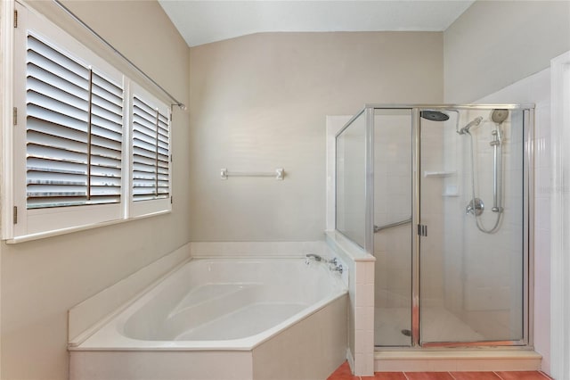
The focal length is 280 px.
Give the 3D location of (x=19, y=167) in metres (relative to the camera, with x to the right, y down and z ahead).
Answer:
(-0.99, -0.08, 1.05)

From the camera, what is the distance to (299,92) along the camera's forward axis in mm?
2824

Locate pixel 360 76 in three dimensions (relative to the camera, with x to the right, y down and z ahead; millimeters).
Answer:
(756, -1140, 2820)

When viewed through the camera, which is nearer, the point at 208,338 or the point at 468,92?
the point at 208,338

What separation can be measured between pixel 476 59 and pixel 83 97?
2827 mm

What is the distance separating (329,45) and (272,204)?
1.69m

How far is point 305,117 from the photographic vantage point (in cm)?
283

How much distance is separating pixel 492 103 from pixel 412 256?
1324 millimetres

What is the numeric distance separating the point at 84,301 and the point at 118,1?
1692mm

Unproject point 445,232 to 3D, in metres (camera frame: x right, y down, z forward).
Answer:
(1.19, 0.31, 2.08)

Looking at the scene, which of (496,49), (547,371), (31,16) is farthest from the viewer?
(496,49)

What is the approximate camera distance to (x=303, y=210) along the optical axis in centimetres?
285

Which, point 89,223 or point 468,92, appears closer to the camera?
point 89,223

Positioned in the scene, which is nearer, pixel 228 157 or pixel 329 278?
pixel 329 278

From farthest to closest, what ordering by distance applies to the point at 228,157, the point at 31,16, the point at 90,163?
the point at 228,157, the point at 90,163, the point at 31,16

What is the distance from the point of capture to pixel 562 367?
1.66 meters

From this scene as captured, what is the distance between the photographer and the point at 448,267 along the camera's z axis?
209cm

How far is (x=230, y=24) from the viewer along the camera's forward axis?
8.50 ft

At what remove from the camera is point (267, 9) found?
95.3 inches

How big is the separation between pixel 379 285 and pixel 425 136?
117 centimetres

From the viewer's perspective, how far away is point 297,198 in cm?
284

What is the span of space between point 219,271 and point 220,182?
87 cm

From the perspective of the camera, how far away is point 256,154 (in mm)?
2828
